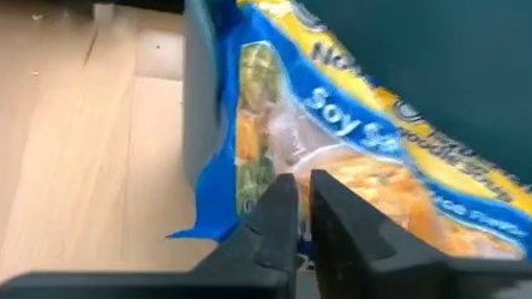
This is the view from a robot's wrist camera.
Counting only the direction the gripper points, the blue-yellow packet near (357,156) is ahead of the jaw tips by 19mm.
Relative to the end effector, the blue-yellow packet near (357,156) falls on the right.
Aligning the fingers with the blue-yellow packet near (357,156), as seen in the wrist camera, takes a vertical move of 4mm up.
